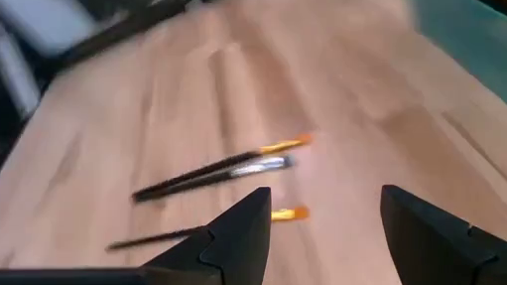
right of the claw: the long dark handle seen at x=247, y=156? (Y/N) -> N.
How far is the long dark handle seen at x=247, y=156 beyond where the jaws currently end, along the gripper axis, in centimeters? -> 16.1 centimeters.
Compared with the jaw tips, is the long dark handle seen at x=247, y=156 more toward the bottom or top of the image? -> Top.
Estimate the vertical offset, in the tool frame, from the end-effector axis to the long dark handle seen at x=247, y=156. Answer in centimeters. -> Down by 5.4 centimeters.
